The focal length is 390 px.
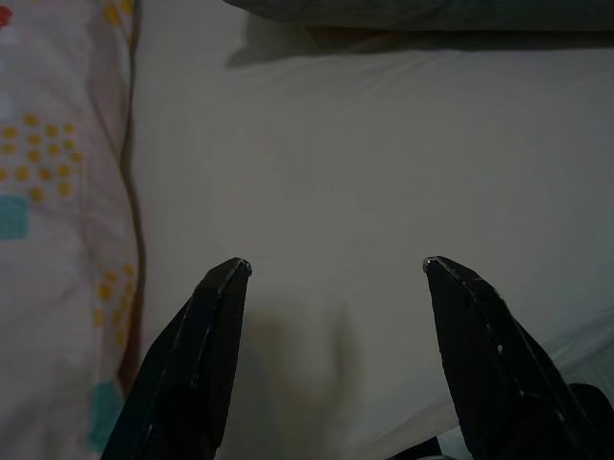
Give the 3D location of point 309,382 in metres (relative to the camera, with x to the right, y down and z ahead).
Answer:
(-0.001, 0.100, 0.256)

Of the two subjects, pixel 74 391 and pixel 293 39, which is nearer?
pixel 74 391

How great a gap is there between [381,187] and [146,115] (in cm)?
22.7

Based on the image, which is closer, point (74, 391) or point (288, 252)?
point (74, 391)

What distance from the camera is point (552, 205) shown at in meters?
0.28

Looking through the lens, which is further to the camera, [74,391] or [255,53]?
[255,53]

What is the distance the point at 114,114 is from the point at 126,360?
0.19 m

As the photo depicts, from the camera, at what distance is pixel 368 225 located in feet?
0.95

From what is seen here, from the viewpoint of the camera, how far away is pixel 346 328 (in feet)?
0.87

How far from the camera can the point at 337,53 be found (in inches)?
14.17

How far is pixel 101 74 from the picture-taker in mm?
304

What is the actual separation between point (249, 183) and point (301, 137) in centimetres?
5.9

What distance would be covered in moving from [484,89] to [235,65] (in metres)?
0.23

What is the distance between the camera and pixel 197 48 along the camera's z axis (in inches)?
15.23

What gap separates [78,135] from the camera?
266 millimetres

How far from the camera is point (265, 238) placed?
0.30m

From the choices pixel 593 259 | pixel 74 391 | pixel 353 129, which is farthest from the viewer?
pixel 353 129

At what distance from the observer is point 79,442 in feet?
0.67

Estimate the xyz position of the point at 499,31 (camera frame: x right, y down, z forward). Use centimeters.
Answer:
(16.9, -17.9, 35.0)

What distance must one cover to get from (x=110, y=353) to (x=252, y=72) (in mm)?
264

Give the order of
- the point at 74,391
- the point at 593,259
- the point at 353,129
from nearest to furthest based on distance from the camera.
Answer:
1. the point at 74,391
2. the point at 593,259
3. the point at 353,129

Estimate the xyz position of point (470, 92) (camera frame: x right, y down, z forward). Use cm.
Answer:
(13.4, -11.6, 32.8)

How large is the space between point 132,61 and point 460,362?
420 millimetres
